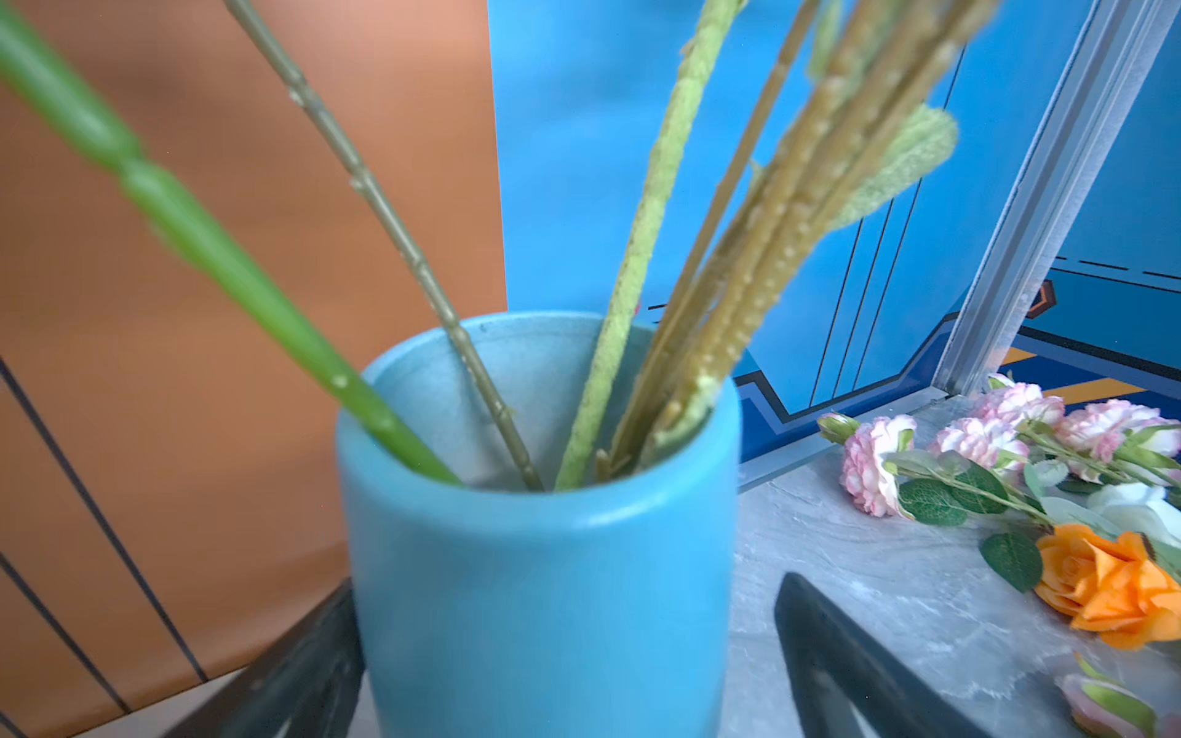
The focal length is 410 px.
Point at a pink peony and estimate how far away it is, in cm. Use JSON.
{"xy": [867, 480], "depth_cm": 31.8}
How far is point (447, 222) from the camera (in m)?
0.21
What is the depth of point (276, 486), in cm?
22.4
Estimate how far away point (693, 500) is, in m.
0.06
